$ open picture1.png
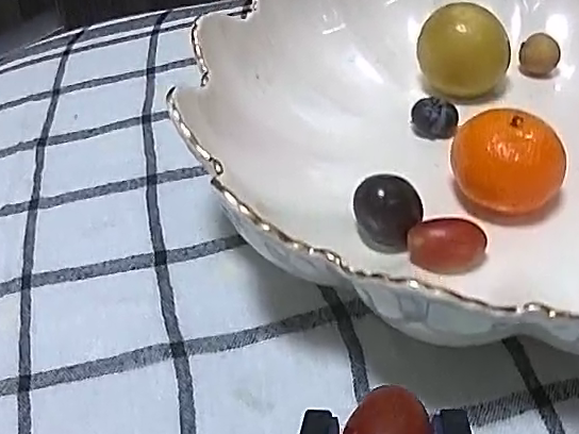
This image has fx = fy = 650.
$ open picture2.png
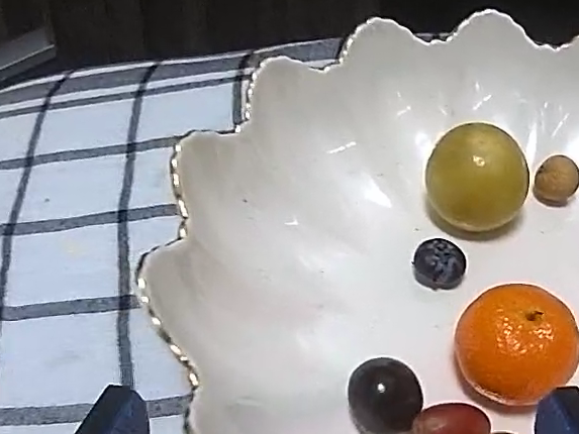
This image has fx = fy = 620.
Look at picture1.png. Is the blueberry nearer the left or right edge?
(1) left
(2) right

2

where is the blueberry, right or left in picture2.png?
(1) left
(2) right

2

